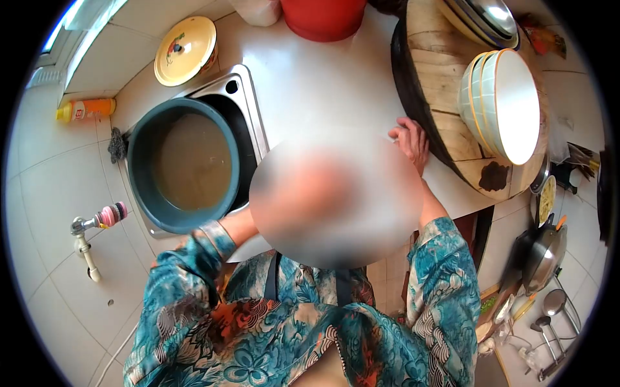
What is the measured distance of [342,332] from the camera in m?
0.194

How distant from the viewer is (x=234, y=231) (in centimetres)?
30.4

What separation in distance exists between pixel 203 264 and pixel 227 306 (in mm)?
87

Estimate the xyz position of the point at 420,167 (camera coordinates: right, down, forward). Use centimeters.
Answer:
(21.1, -5.5, 33.5)

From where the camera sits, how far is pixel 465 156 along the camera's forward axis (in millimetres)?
244

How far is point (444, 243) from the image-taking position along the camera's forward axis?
0.820 ft

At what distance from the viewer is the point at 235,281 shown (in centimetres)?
39.0

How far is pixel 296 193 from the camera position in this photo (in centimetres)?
36.6

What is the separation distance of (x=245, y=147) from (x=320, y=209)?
0.211 metres

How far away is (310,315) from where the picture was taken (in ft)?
0.717

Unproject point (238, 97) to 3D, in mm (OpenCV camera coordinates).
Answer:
(-144, -199, 342)

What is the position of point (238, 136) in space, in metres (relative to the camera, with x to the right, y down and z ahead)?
(-0.157, -0.132, 0.403)

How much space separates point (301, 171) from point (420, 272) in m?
0.272

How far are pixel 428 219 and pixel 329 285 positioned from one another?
0.220 metres

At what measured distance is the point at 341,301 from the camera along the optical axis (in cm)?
31.2

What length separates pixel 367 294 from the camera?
1.329ft
